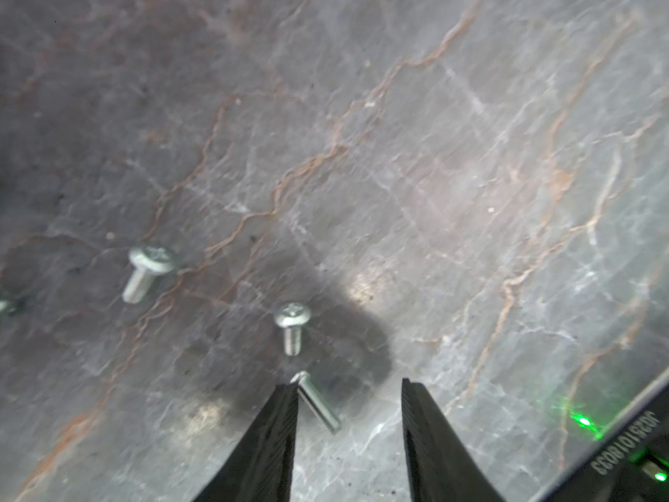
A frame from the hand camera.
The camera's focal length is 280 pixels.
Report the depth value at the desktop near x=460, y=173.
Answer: 101 millimetres
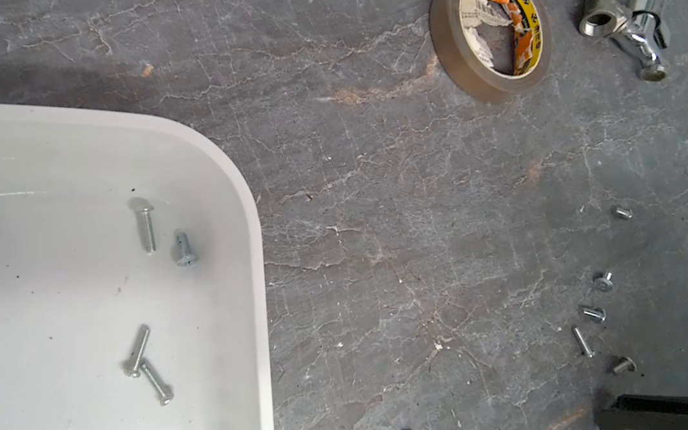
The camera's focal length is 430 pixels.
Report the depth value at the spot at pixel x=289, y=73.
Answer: 273 millimetres
